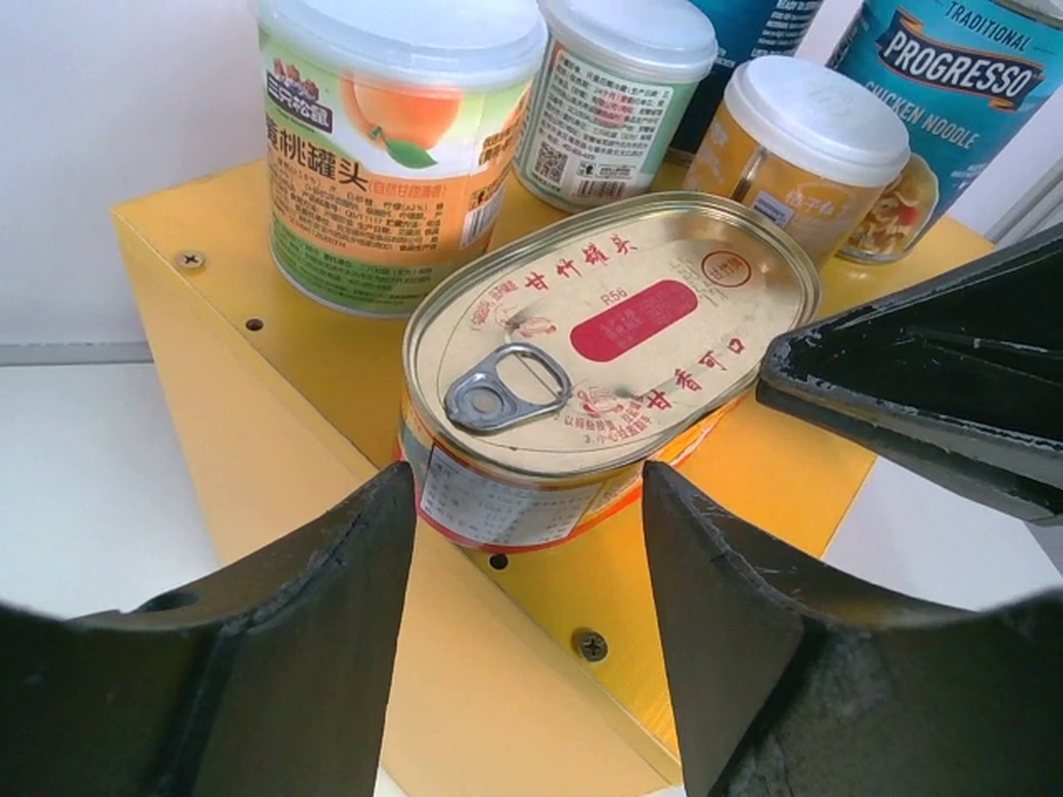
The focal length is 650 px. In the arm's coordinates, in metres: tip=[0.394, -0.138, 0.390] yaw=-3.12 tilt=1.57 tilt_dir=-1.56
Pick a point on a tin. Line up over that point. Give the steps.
Tin: at (573, 357)
Going straight down, the gripper lands at: (526, 480)
Gap right in the image ≈ 0.010 m
Gap up in the image ≈ 0.031 m
Image right, in the arm's axes = (cos(yaw), sin(yaw)) = (cos(-3.12), sin(-3.12)) = (-1.000, -0.022)
Image up, in the arm's axes = (-sin(yaw), cos(yaw)) = (0.022, -1.000)
Move = gap right × image right + gap up × image up = 0.010 × (-1.000, -0.022) + 0.031 × (0.022, -1.000) = (-0.009, -0.031) m
New position = tip + move = (0.394, -0.138) + (-0.009, -0.031) = (0.385, -0.169) m
Length of the move = √((-0.009)² + (-0.031)²) = 0.032 m
Lined up already (within 0.02 m)? 0.032 ≥ 0.02, so no
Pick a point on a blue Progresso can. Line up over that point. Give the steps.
Blue Progresso can: at (754, 29)
Going straight down, the gripper lands at: (526, 480)
Gap right in the image ≈ 0.088 m
Gap up in the image ≈ 0.207 m
Image right, in the arm's axes = (cos(yaw), sin(yaw)) = (cos(-3.12), sin(-3.12)) = (-1.000, -0.022)
Image up, in the arm's axes = (-sin(yaw), cos(yaw)) = (0.022, -1.000)
Move = gap right × image right + gap up × image up = 0.088 × (-1.000, -0.022) + 0.207 × (0.022, -1.000) = (-0.083, -0.209) m
New position = tip + move = (0.394, -0.138) + (-0.083, -0.209) = (0.311, -0.347) m
Length of the move = √((-0.083)² + (-0.209)²) = 0.225 m
Lined up already (within 0.02 m)? 0.225 ≥ 0.02, so no
